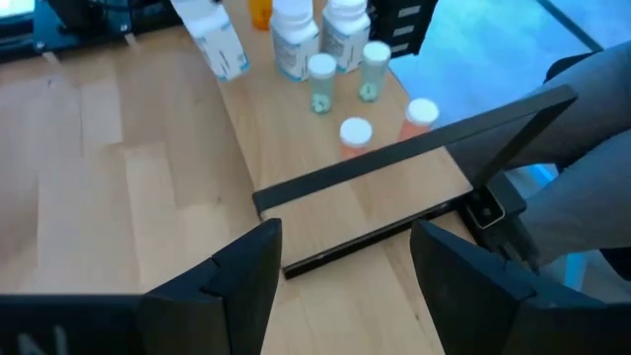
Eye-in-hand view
**Question:** What's the depth of the surface at (571, 27) in this frame? Use a full sentence.
**Answer:** Relative to the camera, the surface at (571, 27) sits at a depth of 1.699 metres.

**Question:** the camera and the surface at (454, 164) less than 0.6 metres apart? Reply YES or NO.
**Answer:** YES

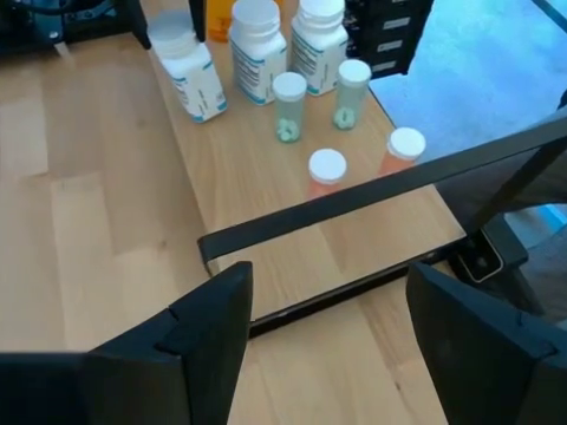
**Question:** What's the depth of the surface at (89, 145) in this frame? Use a full sentence.
**Answer:** Relative to the camera, the surface at (89, 145) sits at a depth of 0.406 metres.

**Question:** the camera and the surface at (493, 210) less than 0.4 metres apart? Reply YES or NO.
**Answer:** YES

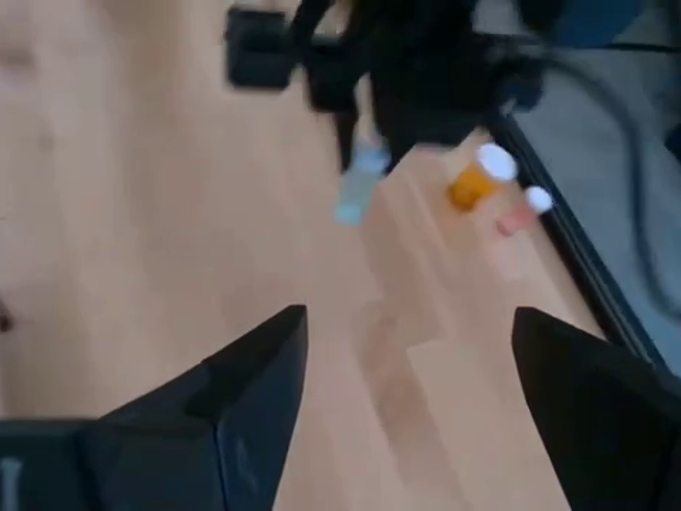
**Question:** What's the depth of the surface at (58, 223) in this frame? Use a full sentence.
**Answer:** Relative to the camera, the surface at (58, 223) sits at a depth of 0.358 metres.

**Question:** the camera and the surface at (417, 270) less than 0.3 metres apart? Reply YES or NO.
**Answer:** NO

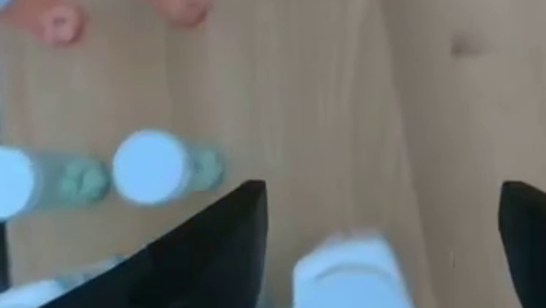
**Question:** What's the depth of the surface at (58, 125) in this frame? Use a full sentence.
**Answer:** Relative to the camera, the surface at (58, 125) sits at a depth of 0.269 metres.

**Question:** the camera and the surface at (72, 209) less than 0.6 metres apart? Reply YES or NO.
**Answer:** YES

